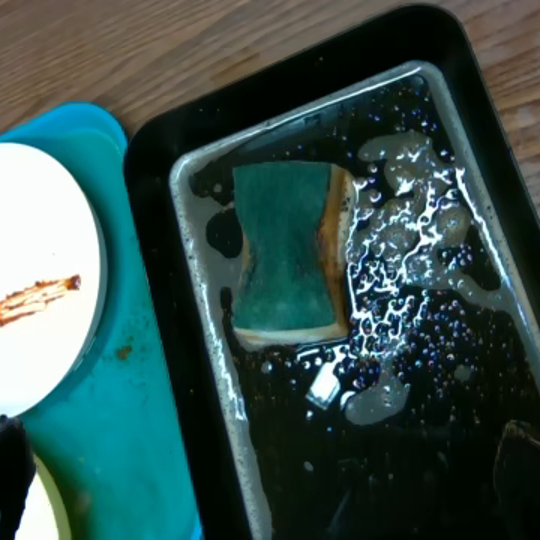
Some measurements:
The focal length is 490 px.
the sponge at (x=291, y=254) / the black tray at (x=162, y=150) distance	4.1 in
